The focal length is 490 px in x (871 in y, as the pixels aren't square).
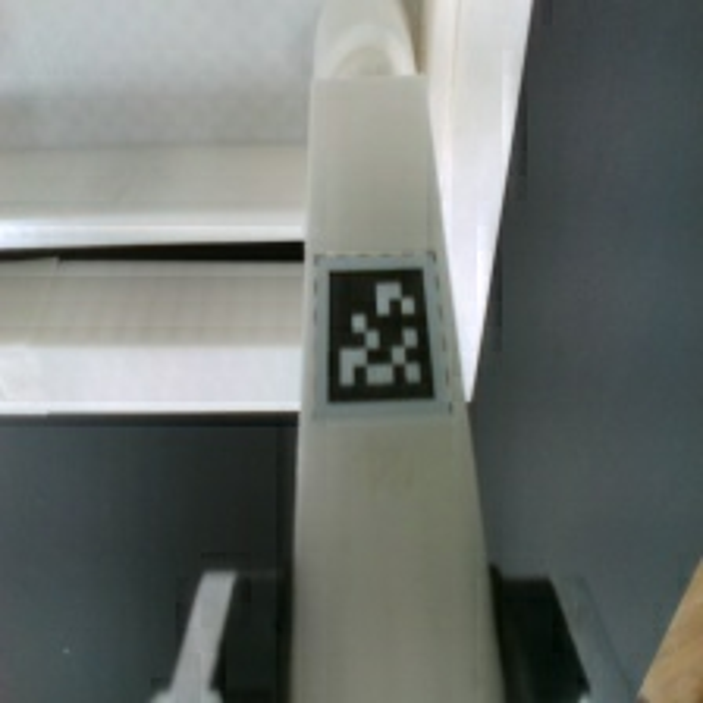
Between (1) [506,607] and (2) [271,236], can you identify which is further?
(2) [271,236]

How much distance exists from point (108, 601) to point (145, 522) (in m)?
0.056

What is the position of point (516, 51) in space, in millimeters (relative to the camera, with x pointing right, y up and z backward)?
(48, 50, -151)

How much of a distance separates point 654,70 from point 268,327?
6.13 inches

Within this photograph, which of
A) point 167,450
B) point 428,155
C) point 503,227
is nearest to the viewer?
point 428,155

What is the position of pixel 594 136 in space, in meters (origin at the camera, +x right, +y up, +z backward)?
(0.094, 0.046, -0.196)

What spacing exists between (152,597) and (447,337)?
0.276 m

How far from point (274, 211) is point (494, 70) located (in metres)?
0.077

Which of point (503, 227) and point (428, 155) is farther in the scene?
point (503, 227)

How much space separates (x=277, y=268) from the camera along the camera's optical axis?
20.7 centimetres

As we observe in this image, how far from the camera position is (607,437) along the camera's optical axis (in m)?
0.262

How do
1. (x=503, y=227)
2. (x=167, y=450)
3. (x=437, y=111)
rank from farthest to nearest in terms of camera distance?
(x=167, y=450), (x=503, y=227), (x=437, y=111)

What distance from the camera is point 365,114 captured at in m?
0.108

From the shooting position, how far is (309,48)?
0.175m

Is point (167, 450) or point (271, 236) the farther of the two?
point (167, 450)

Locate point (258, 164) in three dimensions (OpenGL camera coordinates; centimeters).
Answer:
(-3.6, 3.8, -18.5)

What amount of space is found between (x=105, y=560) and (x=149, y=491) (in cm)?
4.9

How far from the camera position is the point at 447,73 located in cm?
15.5

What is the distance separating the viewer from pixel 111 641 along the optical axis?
327 millimetres

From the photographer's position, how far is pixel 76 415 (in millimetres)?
246

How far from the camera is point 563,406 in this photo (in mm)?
252

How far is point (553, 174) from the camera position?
0.201 metres

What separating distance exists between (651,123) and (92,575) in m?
0.318
